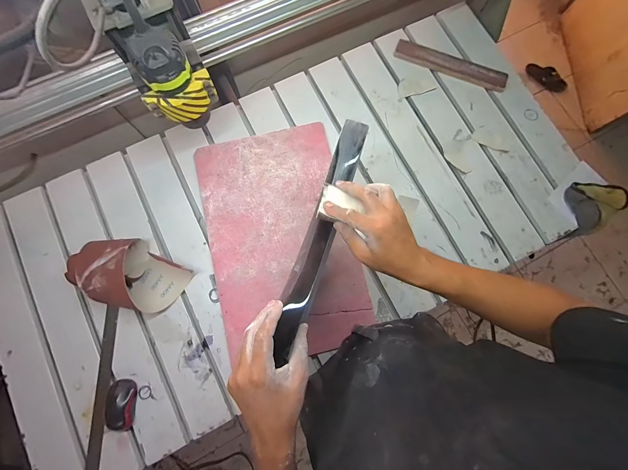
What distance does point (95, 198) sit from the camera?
0.681m

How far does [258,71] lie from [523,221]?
90.0 cm

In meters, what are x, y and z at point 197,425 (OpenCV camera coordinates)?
(-0.245, 0.401, 0.581)

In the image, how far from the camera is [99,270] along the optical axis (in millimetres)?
550

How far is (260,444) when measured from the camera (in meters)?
0.311

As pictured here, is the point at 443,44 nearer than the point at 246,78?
Yes

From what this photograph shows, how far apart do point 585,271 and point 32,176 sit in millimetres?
2326

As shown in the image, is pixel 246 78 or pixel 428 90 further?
pixel 246 78

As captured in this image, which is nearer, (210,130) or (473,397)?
(473,397)

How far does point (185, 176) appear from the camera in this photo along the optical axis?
69.5cm

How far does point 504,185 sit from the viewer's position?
0.697m

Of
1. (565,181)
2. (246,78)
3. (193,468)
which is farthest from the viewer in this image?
(193,468)

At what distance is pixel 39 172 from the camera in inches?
31.50

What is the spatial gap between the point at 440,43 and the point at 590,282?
1.465 meters

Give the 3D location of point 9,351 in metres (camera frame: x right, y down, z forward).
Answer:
(-0.667, 0.257, 0.608)

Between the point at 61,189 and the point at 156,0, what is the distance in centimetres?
53.4

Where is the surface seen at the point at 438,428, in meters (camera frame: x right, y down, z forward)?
(0.114, 0.177, 0.253)

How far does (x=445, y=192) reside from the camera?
0.686 m

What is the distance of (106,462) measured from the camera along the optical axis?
57.2cm

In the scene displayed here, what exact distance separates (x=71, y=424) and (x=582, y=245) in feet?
6.956

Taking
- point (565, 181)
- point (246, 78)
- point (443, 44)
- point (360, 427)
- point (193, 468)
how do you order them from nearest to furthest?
point (360, 427) < point (565, 181) < point (443, 44) < point (246, 78) < point (193, 468)

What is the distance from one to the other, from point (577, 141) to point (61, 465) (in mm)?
2472

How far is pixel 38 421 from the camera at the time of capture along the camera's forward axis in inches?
23.08
